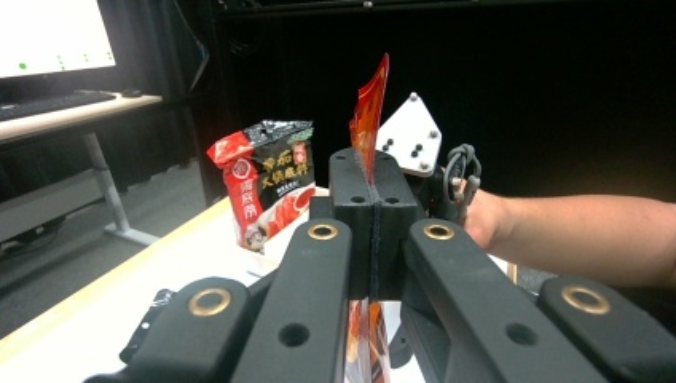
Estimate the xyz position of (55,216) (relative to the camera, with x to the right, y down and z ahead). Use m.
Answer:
(-1.257, 0.114, 1.530)

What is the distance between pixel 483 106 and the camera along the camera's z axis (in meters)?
1.003

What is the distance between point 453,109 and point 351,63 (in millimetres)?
396

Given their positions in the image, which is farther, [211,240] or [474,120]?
[474,120]

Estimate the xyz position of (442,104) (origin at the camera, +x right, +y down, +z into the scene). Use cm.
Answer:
(32.8, -26.6, 106.6)

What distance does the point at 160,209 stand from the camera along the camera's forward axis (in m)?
2.064

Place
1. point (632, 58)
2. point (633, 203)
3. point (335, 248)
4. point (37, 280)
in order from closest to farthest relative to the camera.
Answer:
point (335, 248)
point (633, 203)
point (632, 58)
point (37, 280)

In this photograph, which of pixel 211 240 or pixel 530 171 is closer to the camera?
pixel 211 240

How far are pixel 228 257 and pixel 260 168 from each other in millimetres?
174

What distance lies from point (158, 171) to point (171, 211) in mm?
610

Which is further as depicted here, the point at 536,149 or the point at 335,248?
the point at 536,149

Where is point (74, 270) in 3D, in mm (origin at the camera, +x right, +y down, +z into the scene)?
(-1218, 371, 1590)

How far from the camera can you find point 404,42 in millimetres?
1075

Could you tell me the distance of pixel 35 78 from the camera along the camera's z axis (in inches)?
57.33

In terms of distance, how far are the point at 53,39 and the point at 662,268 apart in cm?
194.2

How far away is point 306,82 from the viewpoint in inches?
52.76

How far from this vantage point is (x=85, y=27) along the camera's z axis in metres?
1.467

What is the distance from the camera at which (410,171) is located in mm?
227

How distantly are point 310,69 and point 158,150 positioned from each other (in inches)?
64.72

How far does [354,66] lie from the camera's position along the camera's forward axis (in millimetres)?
1204

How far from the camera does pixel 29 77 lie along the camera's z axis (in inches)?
56.55

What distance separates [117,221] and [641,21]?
2131 mm

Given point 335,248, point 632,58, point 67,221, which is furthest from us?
point 67,221
